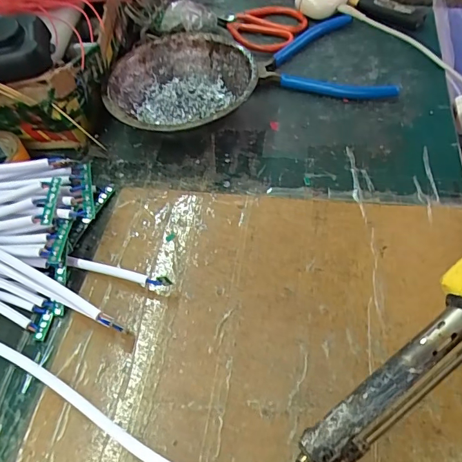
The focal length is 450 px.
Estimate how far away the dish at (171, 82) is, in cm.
38.5
